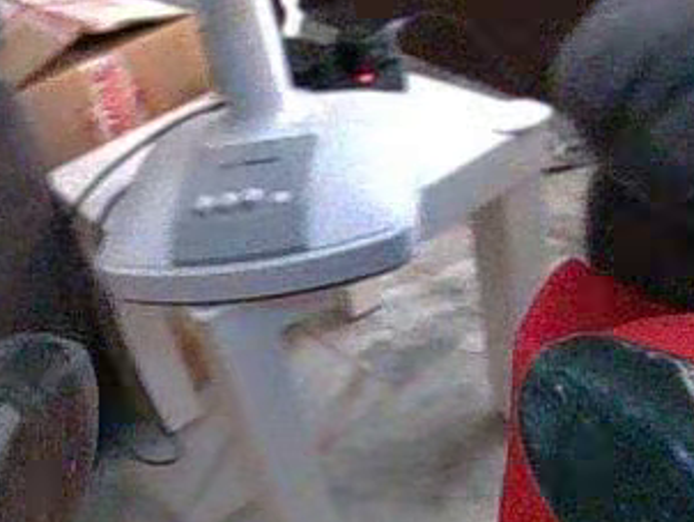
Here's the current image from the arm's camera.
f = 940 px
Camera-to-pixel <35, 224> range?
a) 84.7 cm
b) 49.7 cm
a

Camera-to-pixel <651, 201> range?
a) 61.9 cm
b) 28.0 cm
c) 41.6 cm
c

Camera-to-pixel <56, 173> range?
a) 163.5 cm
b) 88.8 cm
b

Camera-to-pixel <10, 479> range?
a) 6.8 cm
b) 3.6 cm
a

